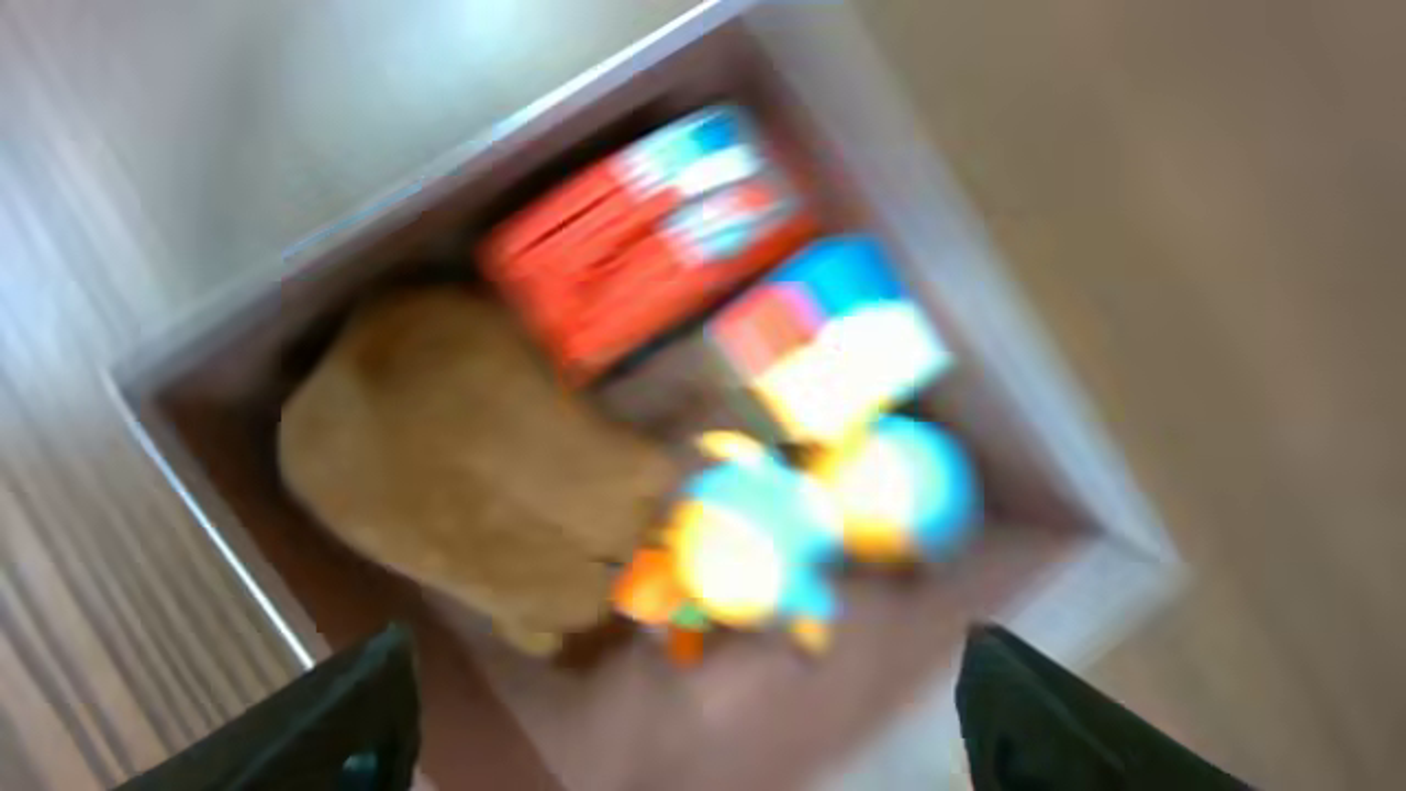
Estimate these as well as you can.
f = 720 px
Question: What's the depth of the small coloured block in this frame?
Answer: 21.6 centimeters

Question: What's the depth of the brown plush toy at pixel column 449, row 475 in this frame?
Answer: 17.2 centimeters

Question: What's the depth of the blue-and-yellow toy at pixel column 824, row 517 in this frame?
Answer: 22.7 centimeters

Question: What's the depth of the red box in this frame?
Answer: 19.0 centimeters

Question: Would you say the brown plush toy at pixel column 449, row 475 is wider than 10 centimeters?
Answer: No

